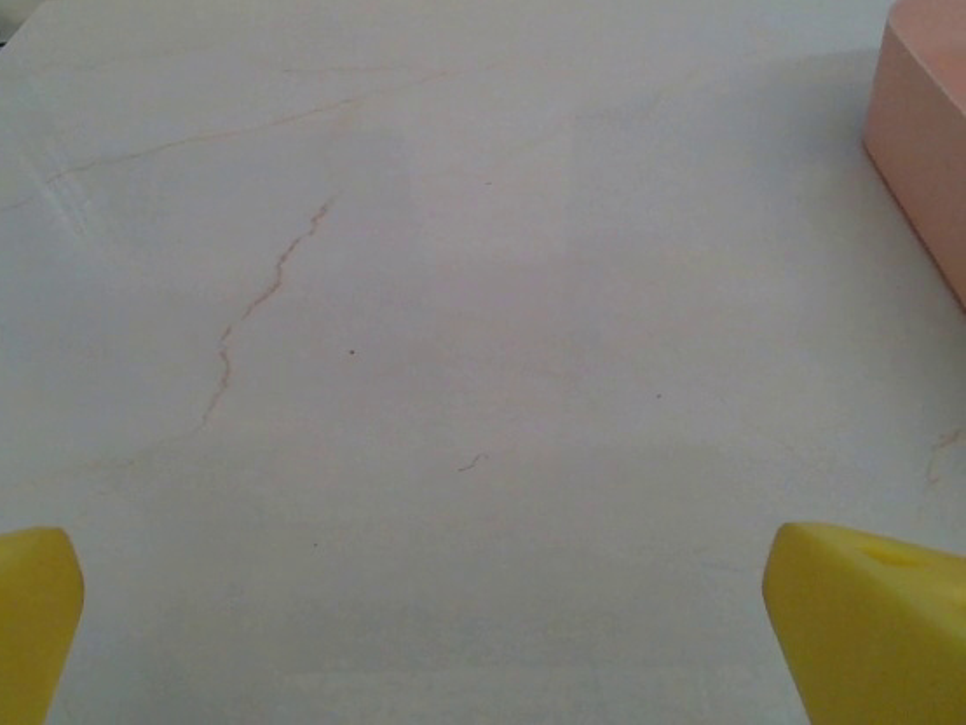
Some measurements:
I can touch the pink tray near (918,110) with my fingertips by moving 0.139 m right, 0.039 m up and 0.126 m forward.
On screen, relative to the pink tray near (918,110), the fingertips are lower.
